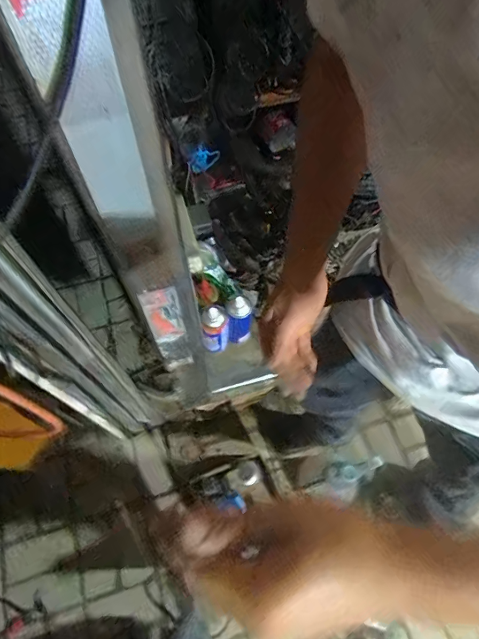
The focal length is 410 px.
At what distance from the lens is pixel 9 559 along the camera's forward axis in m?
1.091

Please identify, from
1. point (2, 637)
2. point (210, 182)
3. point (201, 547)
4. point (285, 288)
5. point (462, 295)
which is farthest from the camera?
point (2, 637)

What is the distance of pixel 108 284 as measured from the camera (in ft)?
4.828

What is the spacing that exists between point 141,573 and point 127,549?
0.236 ft

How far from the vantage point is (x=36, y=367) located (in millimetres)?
504

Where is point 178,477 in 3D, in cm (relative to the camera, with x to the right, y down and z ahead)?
(-17.7, 45.8, 119.8)

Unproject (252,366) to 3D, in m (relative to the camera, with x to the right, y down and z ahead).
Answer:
(0.033, 0.118, 1.034)

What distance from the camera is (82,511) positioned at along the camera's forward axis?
114.3 cm

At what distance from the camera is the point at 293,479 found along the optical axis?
1.201 metres

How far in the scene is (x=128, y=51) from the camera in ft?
0.927

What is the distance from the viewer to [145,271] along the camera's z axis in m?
0.490

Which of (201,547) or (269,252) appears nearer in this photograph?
(201,547)

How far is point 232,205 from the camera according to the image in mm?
985

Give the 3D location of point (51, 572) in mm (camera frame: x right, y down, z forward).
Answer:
(-496, 668, 1085)

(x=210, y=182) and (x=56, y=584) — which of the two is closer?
(x=210, y=182)

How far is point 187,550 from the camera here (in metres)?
0.204

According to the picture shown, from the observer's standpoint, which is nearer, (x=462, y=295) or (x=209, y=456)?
(x=462, y=295)

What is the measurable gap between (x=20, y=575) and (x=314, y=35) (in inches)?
55.02

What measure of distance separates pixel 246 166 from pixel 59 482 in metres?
0.985

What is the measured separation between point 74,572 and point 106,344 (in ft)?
2.115

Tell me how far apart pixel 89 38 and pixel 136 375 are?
111.0cm

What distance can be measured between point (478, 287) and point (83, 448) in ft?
3.858

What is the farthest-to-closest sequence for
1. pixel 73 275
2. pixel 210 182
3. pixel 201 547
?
1. pixel 73 275
2. pixel 210 182
3. pixel 201 547
